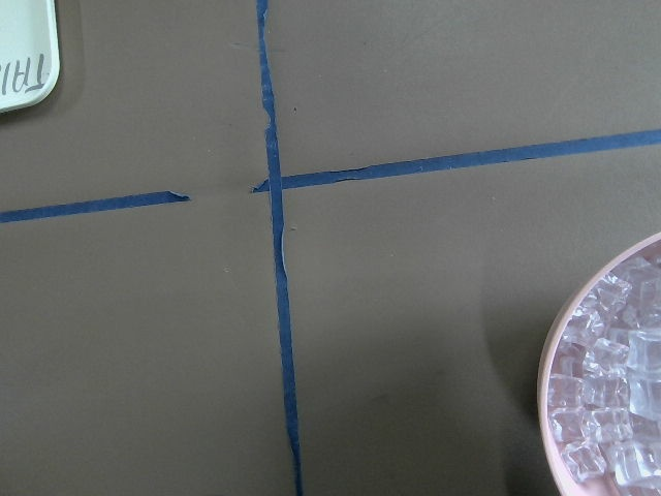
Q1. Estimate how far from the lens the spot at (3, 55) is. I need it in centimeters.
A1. It's 42.8 cm away.

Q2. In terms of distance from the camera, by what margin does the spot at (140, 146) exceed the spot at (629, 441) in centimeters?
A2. Close to 12.0 cm.

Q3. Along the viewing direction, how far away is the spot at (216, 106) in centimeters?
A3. About 39.1 cm from the camera.

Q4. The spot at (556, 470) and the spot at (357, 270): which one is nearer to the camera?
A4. Going with the spot at (556, 470).

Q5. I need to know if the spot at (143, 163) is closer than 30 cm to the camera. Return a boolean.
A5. False

